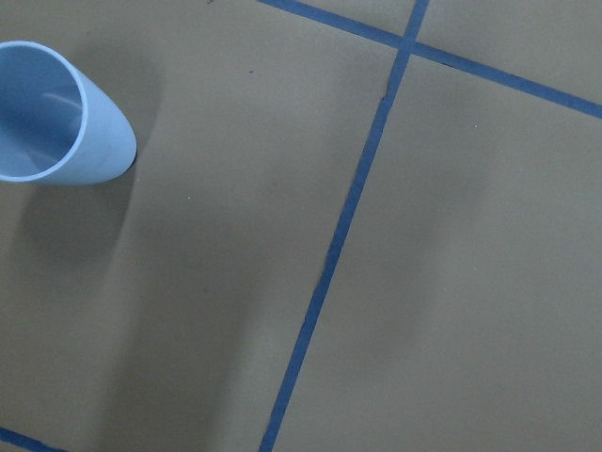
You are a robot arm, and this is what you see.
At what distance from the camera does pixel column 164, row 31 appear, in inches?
13.5 in
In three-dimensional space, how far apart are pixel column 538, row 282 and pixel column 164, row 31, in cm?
35.4 cm
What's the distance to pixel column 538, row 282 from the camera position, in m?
0.340 m
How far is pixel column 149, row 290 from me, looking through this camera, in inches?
13.5 in
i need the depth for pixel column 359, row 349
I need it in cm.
34.1 cm
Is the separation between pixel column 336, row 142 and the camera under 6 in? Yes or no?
no
